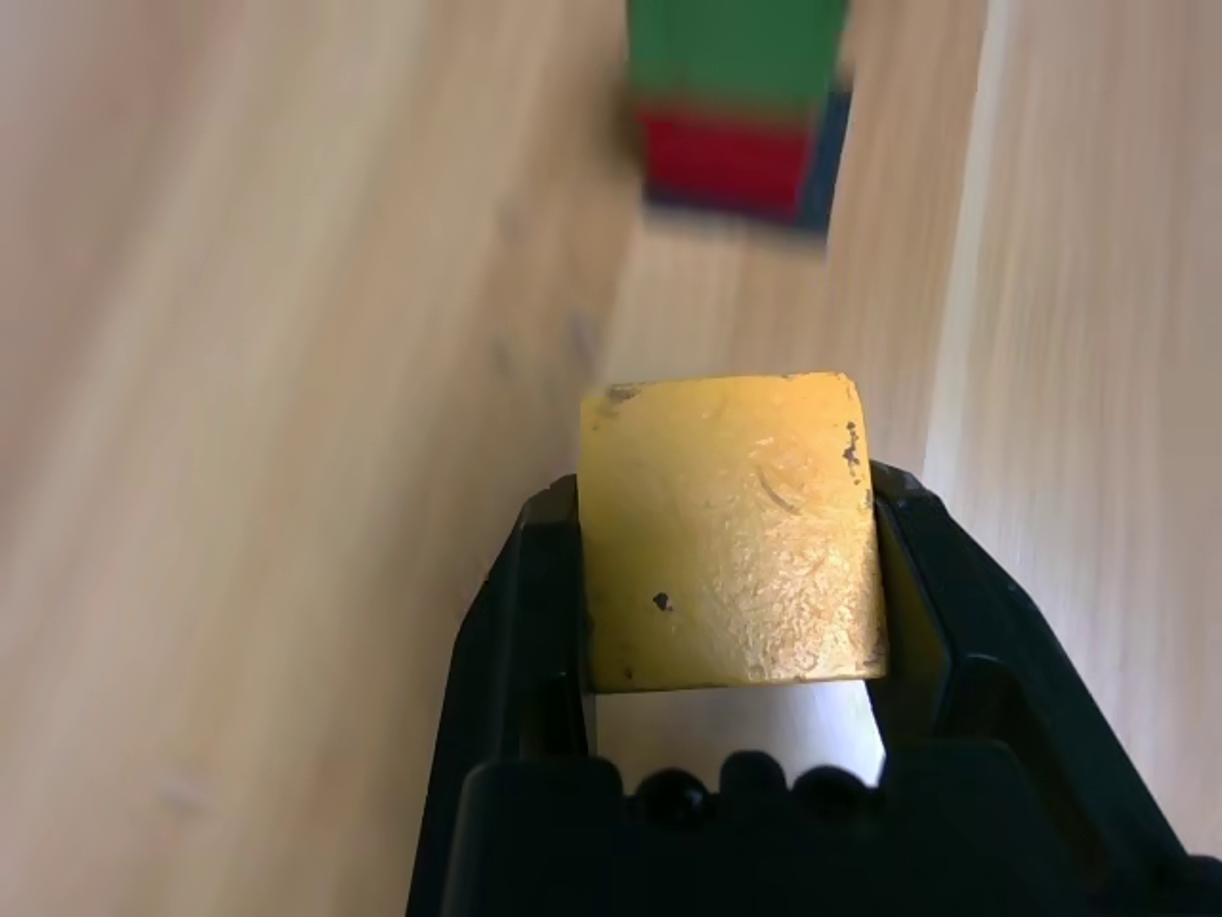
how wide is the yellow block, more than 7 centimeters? no
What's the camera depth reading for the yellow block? 10.5 centimeters
